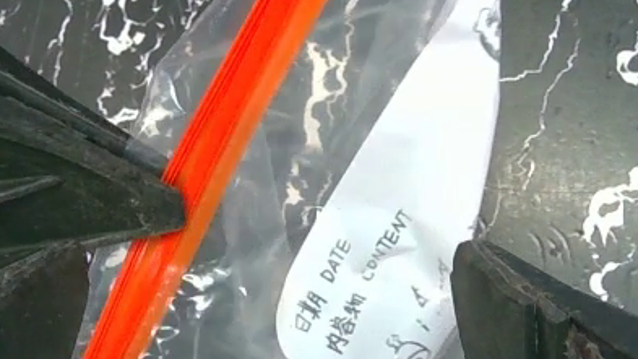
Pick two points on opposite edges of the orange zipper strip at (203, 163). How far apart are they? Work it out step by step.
Physical span ≈ 1.6 cm
Edges: (177, 150), (231, 177)
Span in the image = √((231 − 177)² + (177 − 150)²) = 60 px
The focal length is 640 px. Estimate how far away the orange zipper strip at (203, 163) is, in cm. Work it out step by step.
Distance = focal length × physical span / span in the image = 640 × 1.6 / 60 = 17.1 cm
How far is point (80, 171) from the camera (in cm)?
16.0
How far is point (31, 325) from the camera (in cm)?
11.6
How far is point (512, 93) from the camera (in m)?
0.320
